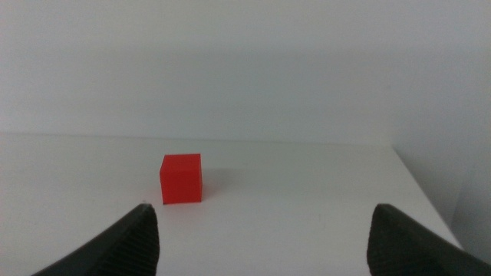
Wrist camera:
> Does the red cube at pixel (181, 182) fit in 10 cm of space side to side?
yes
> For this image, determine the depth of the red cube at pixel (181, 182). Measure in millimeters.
454 mm, roughly.
